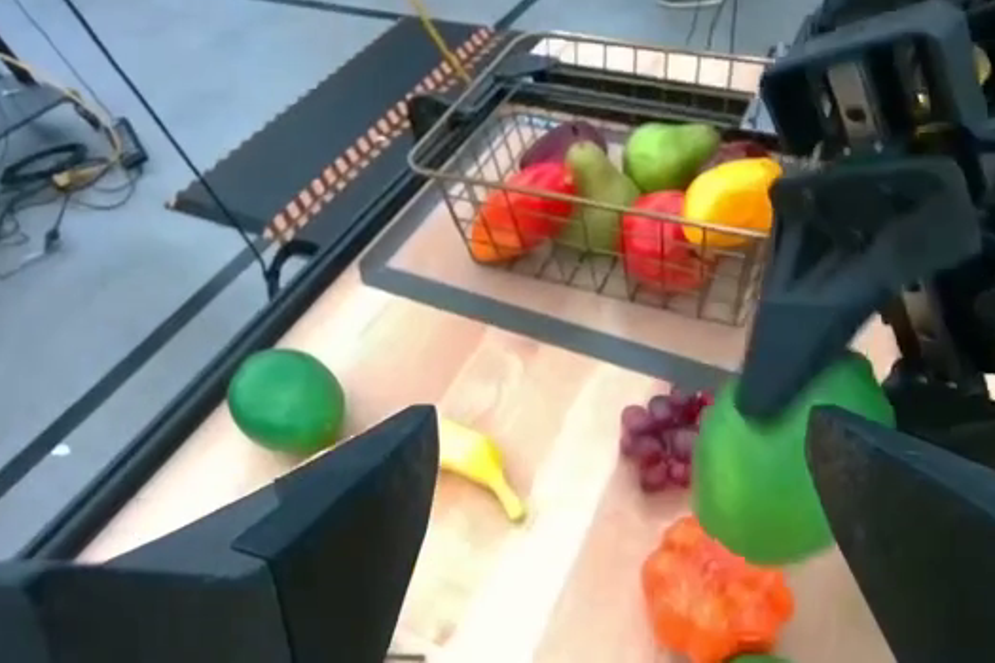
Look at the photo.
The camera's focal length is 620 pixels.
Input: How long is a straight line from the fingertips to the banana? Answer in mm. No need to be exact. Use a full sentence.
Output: The distance from the fingertips to the banana is 303 millimetres.
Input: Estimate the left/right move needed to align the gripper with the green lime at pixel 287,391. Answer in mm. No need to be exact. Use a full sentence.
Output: The left/right displacement of the green lime at pixel 287,391 relative to the tool tip is 195 millimetres to the left.
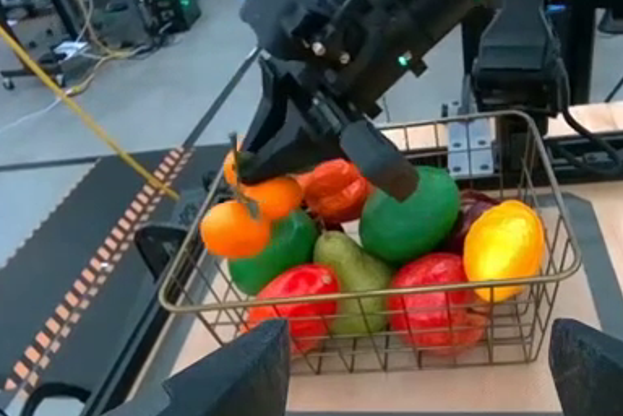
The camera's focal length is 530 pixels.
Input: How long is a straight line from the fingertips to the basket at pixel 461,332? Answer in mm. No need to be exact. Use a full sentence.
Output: The distance from the fingertips to the basket is 289 millimetres.
